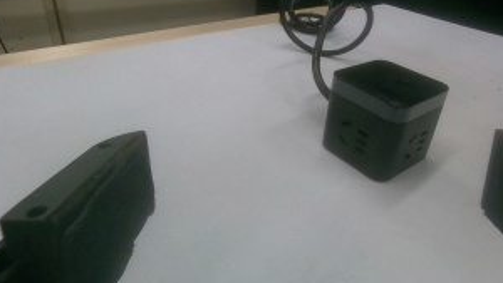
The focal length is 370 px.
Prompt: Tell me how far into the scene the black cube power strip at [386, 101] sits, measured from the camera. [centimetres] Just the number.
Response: 21.2

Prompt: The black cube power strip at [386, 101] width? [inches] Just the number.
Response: 2.9

